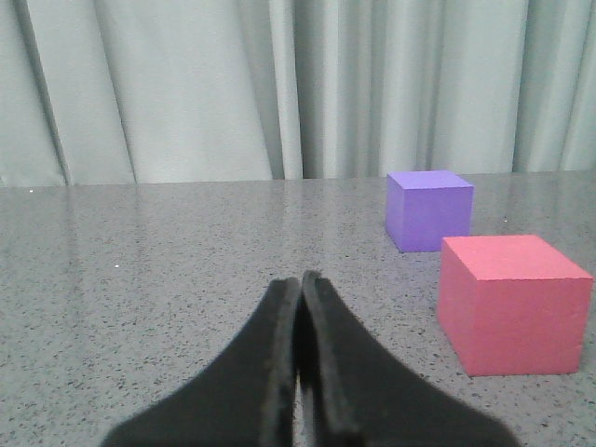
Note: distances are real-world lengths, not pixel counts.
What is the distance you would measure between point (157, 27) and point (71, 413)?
50.4 centimetres

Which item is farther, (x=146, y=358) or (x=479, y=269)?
(x=146, y=358)

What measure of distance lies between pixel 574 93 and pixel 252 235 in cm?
50.5

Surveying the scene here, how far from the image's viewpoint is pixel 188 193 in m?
0.613

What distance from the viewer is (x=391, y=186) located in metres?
0.438

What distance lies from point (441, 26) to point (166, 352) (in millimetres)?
571

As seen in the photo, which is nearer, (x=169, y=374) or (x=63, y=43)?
(x=169, y=374)

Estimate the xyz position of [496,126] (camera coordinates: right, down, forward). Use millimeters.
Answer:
(281, -109, 653)

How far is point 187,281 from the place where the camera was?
0.367 m

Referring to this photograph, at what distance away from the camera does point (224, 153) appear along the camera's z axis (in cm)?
65.6

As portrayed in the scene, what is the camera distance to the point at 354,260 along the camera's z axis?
39.7 centimetres

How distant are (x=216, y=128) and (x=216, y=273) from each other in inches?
12.38

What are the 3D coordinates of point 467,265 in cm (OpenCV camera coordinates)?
(9.2, 3.4, 25.0)

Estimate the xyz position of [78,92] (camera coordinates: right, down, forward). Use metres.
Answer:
(-0.292, -0.146, 0.611)

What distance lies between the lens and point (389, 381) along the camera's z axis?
7.0 cm

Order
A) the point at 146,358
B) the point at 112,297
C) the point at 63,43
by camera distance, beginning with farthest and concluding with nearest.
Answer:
the point at 63,43 → the point at 112,297 → the point at 146,358

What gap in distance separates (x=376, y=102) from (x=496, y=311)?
47.0cm

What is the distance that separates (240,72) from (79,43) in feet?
0.676

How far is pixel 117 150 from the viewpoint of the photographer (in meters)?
0.645

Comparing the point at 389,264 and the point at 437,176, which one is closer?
the point at 389,264

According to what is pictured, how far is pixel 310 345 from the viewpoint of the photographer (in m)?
0.095

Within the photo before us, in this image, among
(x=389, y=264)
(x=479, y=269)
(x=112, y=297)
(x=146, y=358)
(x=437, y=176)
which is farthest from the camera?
(x=437, y=176)

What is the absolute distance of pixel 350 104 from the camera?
2.178 ft
